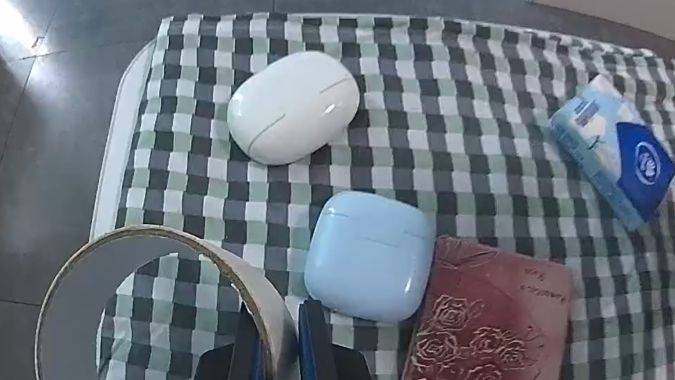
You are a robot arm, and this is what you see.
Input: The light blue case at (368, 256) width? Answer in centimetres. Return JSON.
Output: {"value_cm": 4.9}
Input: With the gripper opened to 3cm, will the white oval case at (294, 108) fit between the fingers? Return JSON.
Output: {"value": false}
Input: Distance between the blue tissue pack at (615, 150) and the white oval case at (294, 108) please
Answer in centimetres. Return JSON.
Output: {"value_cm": 16.3}
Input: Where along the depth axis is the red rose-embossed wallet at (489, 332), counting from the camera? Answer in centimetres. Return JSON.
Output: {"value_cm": 15.5}
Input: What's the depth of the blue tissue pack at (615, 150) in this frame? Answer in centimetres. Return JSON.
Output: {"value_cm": 16.4}
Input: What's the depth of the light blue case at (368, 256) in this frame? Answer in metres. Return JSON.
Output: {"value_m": 0.160}
